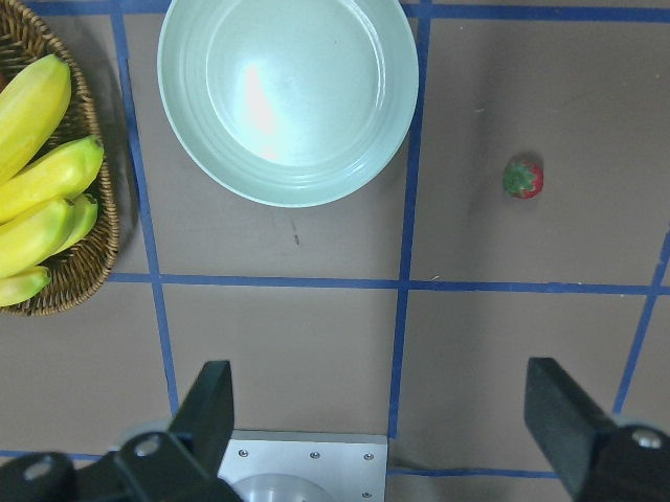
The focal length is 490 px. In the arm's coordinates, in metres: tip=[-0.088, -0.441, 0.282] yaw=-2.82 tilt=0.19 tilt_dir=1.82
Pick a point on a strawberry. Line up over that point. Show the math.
Strawberry: pixel (525, 177)
Spot straight below the gripper: (367, 174)
Gap right in the image ~ 0.127 m
Gap up in the image ~ -0.004 m
Image right, in the arm's axes = (cos(yaw), sin(yaw)) = (cos(-2.82), sin(-2.82)) = (-0.949, -0.316)
Image up, in the arm's axes = (-sin(yaw), cos(yaw)) = (0.316, -0.949)
Move = gap right * image right + gap up * image up = 0.127 * (-0.949, -0.316) + (-0.004) * (0.316, -0.949) = (-0.122, -0.036) m
Goal = tip + move = (-0.088, -0.441) + (-0.122, -0.036) = (-0.210, -0.477) m
Distance to move = sqrt((-0.122)**2 + (-0.036)**2) = 0.127 m
Already lined up (within 0.02 m)? 0.127 >= 0.02, so no
